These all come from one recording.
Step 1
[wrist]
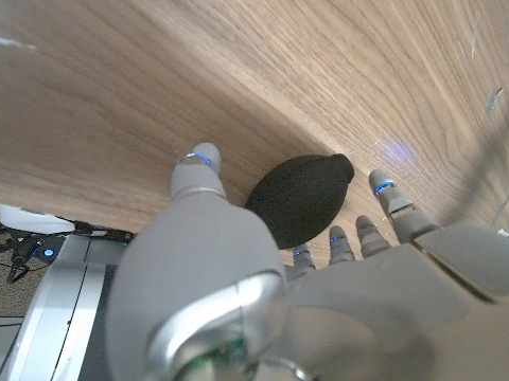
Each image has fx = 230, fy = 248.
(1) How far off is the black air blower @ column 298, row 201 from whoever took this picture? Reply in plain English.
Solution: In camera coordinates, the black air blower @ column 298, row 201 has a depth of 15.0 centimetres.
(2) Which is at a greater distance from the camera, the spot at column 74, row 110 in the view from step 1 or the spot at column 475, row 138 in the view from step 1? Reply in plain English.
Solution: From the camera's viewpoint, the farther of the spot at column 74, row 110 in the view from step 1 and the spot at column 475, row 138 in the view from step 1 is the spot at column 475, row 138 in the view from step 1.
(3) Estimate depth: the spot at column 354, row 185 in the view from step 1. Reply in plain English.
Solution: Seen from the camera, the spot at column 354, row 185 in the view from step 1 lies at a depth of 22.2 centimetres.
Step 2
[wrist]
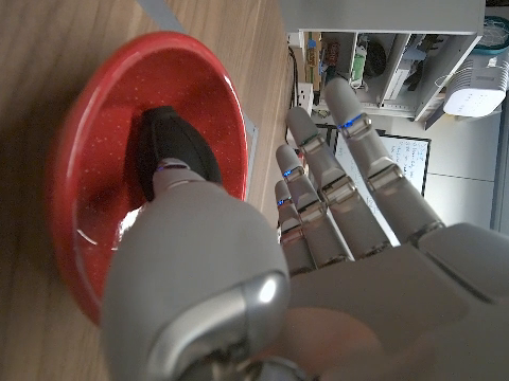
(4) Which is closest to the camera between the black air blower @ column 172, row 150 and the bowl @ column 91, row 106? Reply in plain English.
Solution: When the black air blower @ column 172, row 150 and the bowl @ column 91, row 106 are compared by distance to the camera, the closer is the bowl.
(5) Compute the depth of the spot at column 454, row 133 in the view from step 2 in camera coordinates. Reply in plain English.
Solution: The estimated depth of the spot at column 454, row 133 in the view from step 2 from the camera is 205.1 centimetres.
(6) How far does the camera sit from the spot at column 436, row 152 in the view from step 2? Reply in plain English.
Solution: The spot at column 436, row 152 in the view from step 2 has a depth from the camera of 208.3 centimetres.
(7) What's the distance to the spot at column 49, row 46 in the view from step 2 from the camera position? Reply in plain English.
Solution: The spot at column 49, row 46 in the view from step 2 has a depth from the camera of 12.7 centimetres.
